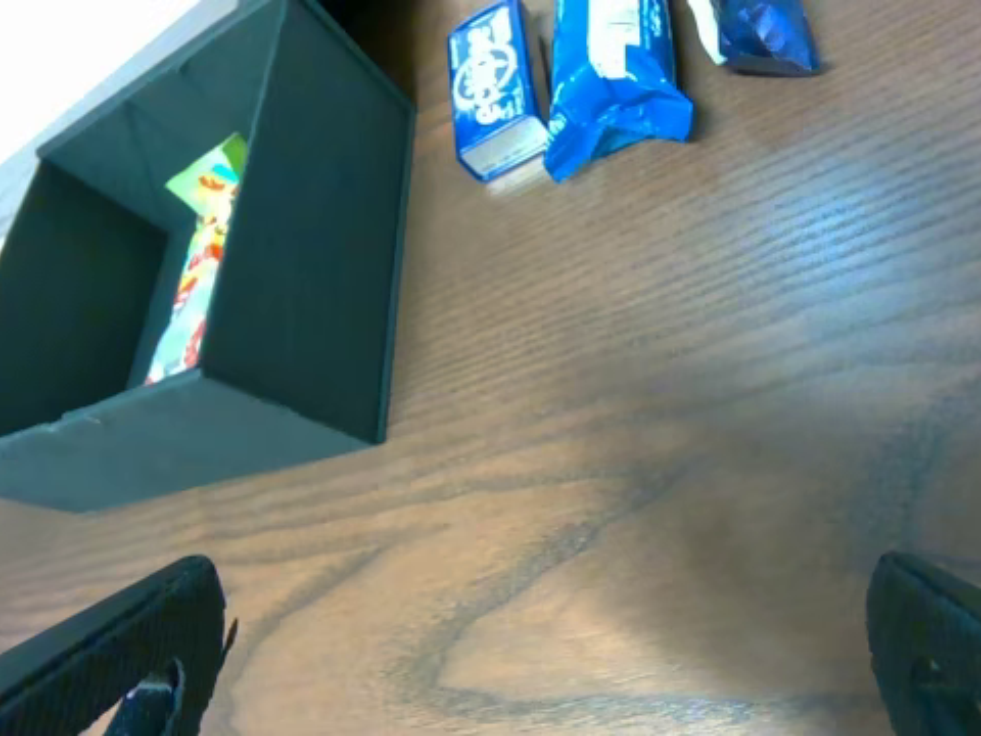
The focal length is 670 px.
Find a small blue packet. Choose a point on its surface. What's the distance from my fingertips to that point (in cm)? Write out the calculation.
Where the fingertips would meet: at (534, 608), depth ≈ 9.5 cm
Small blue packet: at (620, 105), depth ≈ 22.5 cm
Ahead = object depth - fingertip depth = 22.5 - 9.5 = 13.0 cm
Right of the fingertips ≈ 2.9 cm
Down from the fingertips ≈ -12.3 cm
Straight-line distance = √(ahead² + right² + down²) = √(13.0² + 2.9² + (-12.3)²) = 18.1 cm
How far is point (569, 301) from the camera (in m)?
0.24
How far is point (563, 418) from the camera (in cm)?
21.9
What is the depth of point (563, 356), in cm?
22.8
